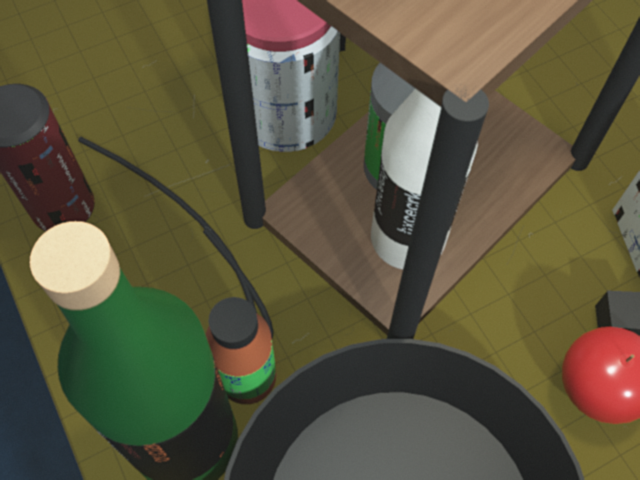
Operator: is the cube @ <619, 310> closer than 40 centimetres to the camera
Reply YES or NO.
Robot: NO
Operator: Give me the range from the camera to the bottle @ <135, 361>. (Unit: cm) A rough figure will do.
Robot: The distance from the camera to the bottle @ <135, 361> comes out to 36 centimetres.
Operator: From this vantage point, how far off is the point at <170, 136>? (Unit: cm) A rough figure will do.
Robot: The point at <170, 136> is at a depth of 69 centimetres.
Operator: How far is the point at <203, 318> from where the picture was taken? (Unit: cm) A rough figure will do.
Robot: From the lens, the point at <203, 318> is about 61 centimetres away.
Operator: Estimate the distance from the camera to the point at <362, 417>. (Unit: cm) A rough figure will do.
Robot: From the viewpoint of this photo, the point at <362, 417> is 57 centimetres away.
